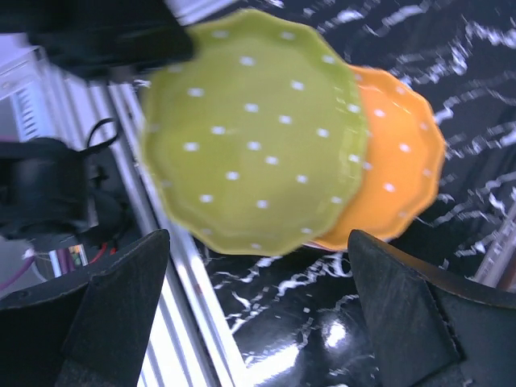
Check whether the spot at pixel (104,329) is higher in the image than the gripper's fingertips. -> No.
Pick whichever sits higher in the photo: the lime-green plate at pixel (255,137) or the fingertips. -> In the photo, the lime-green plate at pixel (255,137) appears higher than the fingertips.
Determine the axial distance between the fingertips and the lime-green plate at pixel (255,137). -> Around 4.9 in to go.
